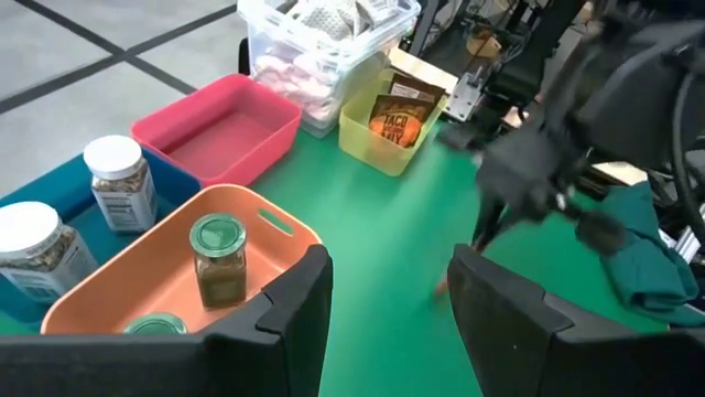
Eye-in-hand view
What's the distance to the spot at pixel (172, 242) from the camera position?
35.1 cm.
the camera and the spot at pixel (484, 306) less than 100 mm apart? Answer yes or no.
Yes.
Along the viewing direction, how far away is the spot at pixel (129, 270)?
31.5 cm.
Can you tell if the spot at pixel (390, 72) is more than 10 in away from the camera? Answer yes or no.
Yes.
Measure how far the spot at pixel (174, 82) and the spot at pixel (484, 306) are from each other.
219.1 cm.
